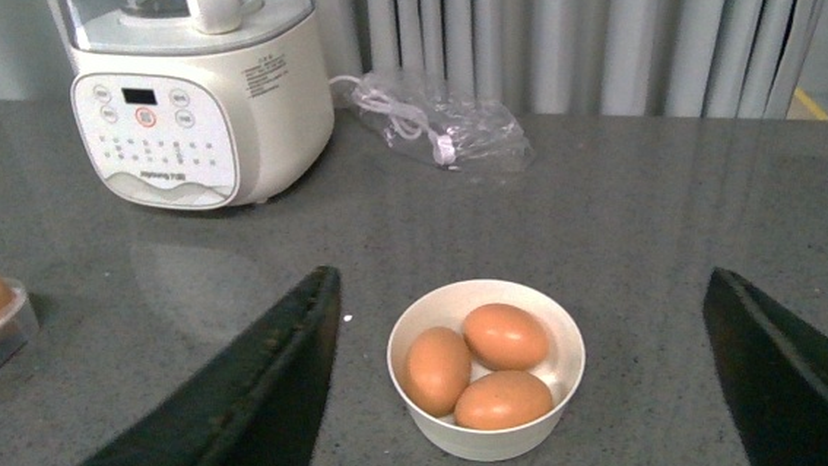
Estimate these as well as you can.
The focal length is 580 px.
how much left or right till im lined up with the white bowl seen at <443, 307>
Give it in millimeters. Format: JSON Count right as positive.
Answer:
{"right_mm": -24}
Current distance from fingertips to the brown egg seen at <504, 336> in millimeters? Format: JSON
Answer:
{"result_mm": 284}
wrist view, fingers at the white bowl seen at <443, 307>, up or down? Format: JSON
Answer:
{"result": "down"}
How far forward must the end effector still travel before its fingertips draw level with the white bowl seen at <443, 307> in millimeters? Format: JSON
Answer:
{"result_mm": 212}
